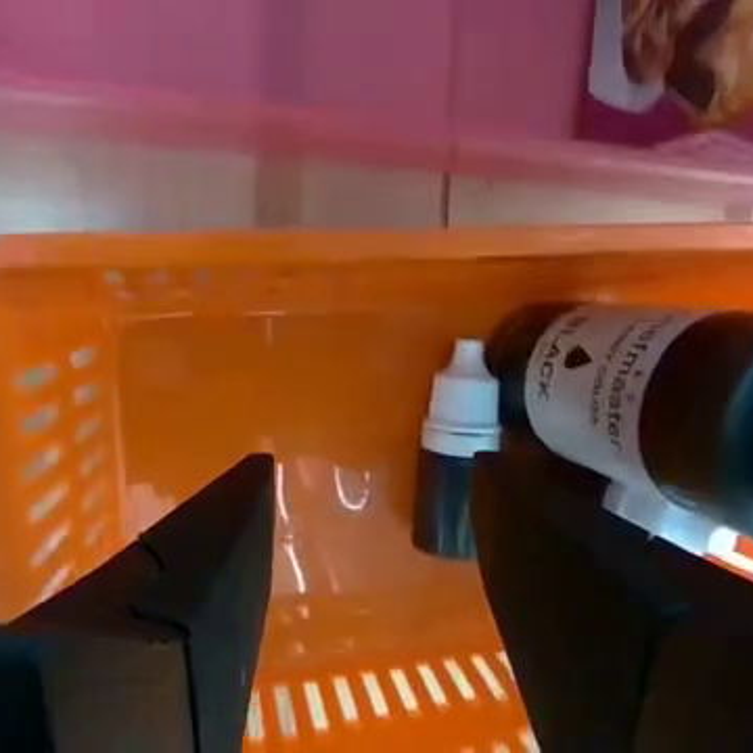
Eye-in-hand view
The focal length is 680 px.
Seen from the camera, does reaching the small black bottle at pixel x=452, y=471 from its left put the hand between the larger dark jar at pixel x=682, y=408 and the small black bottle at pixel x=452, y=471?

no

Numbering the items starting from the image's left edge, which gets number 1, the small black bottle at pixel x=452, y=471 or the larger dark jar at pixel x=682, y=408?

the small black bottle

